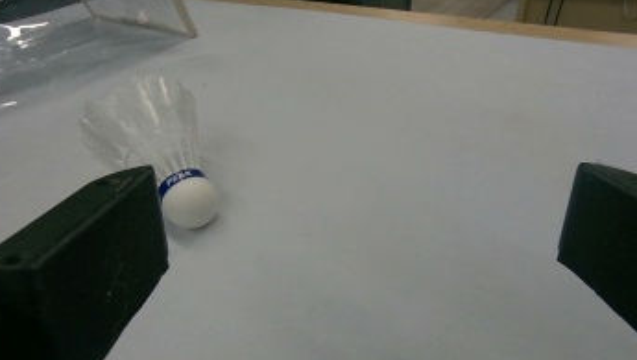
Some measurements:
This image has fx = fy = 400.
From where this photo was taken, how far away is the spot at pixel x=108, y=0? 0.509 meters
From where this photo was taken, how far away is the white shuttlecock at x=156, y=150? 0.201 meters
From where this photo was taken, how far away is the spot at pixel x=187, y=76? 0.362 meters
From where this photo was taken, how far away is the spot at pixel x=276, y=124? 0.278 meters
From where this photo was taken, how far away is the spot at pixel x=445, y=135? 0.245 meters
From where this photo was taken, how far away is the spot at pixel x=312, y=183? 0.222 meters
